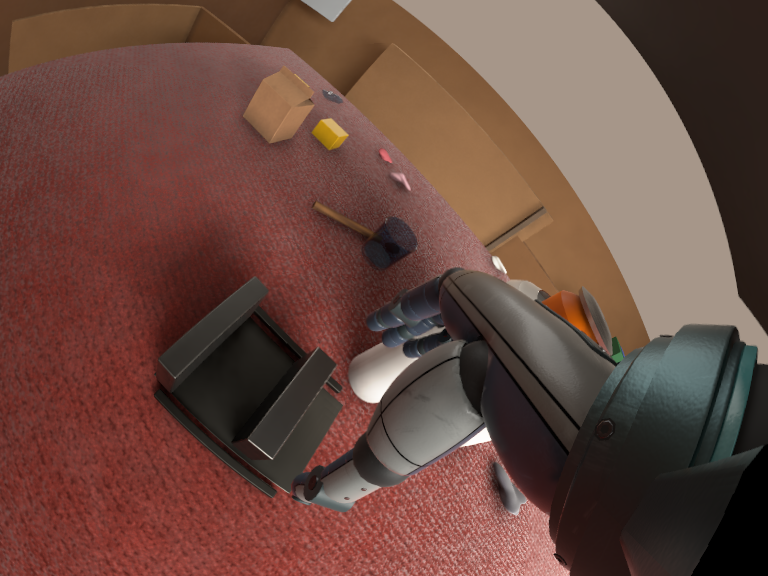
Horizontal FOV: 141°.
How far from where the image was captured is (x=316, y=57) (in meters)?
1.70

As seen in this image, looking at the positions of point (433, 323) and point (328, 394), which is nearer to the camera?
point (433, 323)

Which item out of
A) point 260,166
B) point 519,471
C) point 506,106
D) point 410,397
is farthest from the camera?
point 506,106

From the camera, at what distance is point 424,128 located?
150.6 cm

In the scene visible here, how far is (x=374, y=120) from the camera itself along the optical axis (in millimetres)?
1575

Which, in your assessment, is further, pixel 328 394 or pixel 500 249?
pixel 500 249

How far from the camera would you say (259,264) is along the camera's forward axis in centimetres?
37.5

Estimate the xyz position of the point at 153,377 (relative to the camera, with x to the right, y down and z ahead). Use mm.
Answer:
(-217, 84, 228)

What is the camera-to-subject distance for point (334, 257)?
18.66 inches

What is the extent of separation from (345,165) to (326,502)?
0.64 meters

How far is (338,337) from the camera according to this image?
0.41 meters

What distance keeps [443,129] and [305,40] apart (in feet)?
4.12

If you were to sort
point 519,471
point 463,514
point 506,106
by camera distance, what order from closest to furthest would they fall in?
1. point 519,471
2. point 463,514
3. point 506,106

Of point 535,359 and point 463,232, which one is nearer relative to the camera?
point 535,359

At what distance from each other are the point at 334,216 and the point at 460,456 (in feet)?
1.46

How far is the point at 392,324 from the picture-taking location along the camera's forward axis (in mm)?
180

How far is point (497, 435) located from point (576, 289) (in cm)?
228.2

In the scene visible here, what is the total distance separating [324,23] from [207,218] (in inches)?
81.84

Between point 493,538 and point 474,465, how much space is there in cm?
14.8

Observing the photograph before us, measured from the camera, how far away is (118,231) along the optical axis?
25.6cm

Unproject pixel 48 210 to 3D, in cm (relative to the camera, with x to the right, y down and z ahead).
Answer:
(-37.5, -8.7, 19.3)

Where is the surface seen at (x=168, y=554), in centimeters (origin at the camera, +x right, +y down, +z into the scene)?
(-18.6, 23.0, 15.0)

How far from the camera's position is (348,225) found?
20.67 inches
